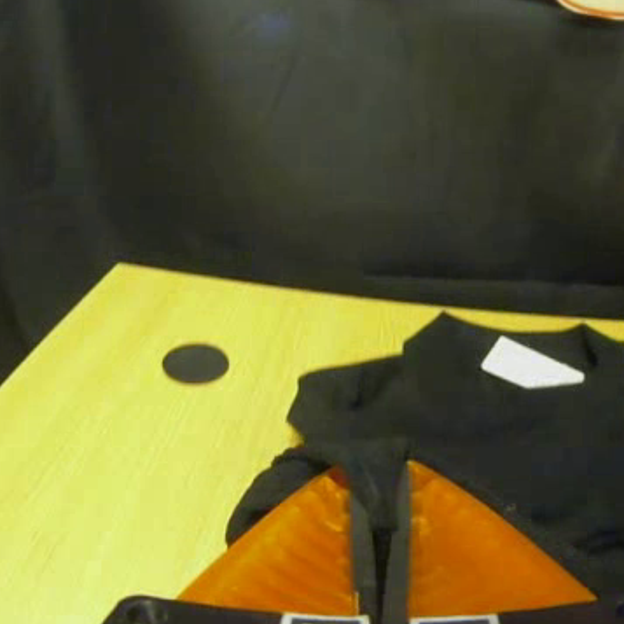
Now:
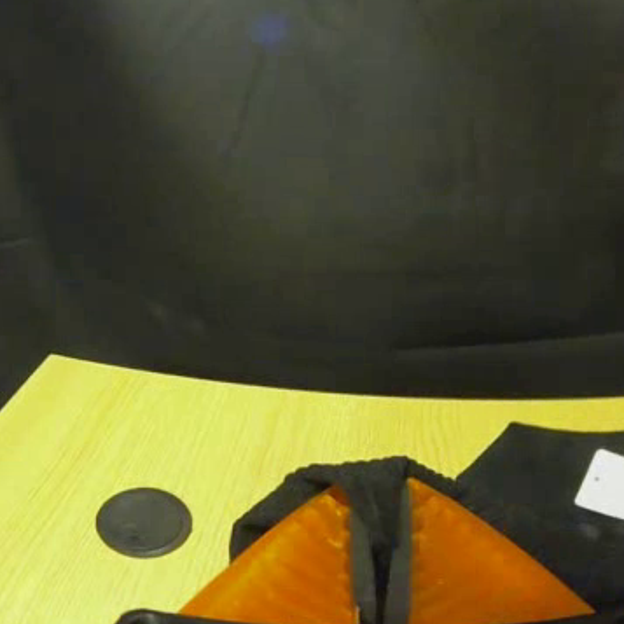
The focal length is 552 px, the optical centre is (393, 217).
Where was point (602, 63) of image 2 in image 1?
[526, 80]
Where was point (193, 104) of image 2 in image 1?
[241, 91]
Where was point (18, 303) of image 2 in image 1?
[77, 234]
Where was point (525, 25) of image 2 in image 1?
[473, 51]
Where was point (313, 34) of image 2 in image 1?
[329, 49]
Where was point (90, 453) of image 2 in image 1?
[147, 329]
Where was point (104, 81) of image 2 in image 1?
[176, 69]
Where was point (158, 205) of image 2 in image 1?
[206, 160]
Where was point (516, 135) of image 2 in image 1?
[462, 126]
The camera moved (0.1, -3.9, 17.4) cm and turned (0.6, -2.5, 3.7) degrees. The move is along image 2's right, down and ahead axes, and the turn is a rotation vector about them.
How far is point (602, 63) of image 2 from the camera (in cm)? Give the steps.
In image 1: (526, 80)
Lens distortion: too large to triangulate
Depth by eye ~ 35.6 cm
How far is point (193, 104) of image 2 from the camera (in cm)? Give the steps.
In image 1: (241, 91)
Lens distortion: too large to triangulate
Depth by eye ~ 35.8 cm
